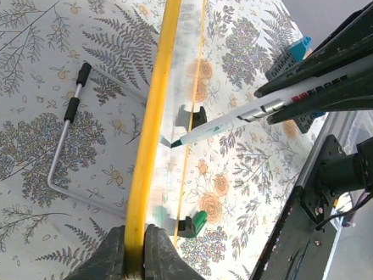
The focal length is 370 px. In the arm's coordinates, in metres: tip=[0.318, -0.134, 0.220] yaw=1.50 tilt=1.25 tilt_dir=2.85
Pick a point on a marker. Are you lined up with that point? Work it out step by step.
Marker: pixel (258, 110)
Going straight down, the gripper lands at: (7, 272)
Gap right in the image ≈ 0.065 m
Gap up in the image ≈ 0.072 m
Image right, in the arm's axes = (cos(yaw), sin(yaw)) = (cos(1.50), sin(1.50)) = (0.071, 0.997)
Image up, in the arm's axes = (-sin(yaw), cos(yaw)) = (-0.997, 0.071)
Move = gap right * image right + gap up * image up = 0.065 * (0.071, 0.997) + 0.072 * (-0.997, 0.071) = (-0.067, 0.070) m
New position = tip + move = (0.318, -0.134) + (-0.067, 0.070) = (0.251, -0.064) m
Length of the move = sqrt((-0.067)^2 + 0.070^2) = 0.097 m
Lined up (within 0.02 m)? 0.097 >= 0.02, so no
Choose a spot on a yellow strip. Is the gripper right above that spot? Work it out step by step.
Yellow strip: pixel (153, 127)
Going straight down, the gripper lands at: (7, 272)
Gap right in the image ≈ -0.012 m (measured in the arm's xy plane; from this camera angle, the point appears right of the landing spot)
Gap up in the image ≈ 0.033 m
Image right, in the arm's axes = (cos(yaw), sin(yaw)) = (cos(1.50), sin(1.50)) = (0.071, 0.997)
Image up, in the arm's axes = (-sin(yaw), cos(yaw)) = (-0.997, 0.071)
Move = gap right * image right + gap up * image up = -0.012 * (0.071, 0.997) + 0.033 * (-0.997, 0.071) = (-0.034, -0.010) m
New position = tip + move = (0.318, -0.134) + (-0.034, -0.010) = (0.284, -0.144) m
Length of the move = sqrt((-0.034)^2 + (-0.010)^2) = 0.035 m
Lined up (within 0.02 m)? 0.035 >= 0.02, so no
